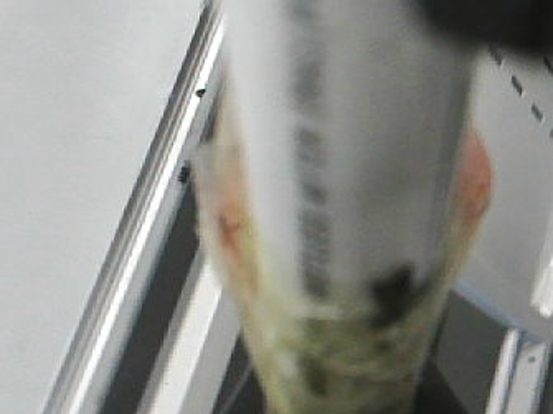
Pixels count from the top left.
Tell me the distance from the viewpoint to the spot at (43, 279). Use centimeters.
about 26.7 cm
Quick one: depth of the spot at (297, 282)? Use centimeters.
about 6.1 cm
Who's closer to the camera, the spot at (370, 337) or the spot at (146, 91)?
the spot at (370, 337)
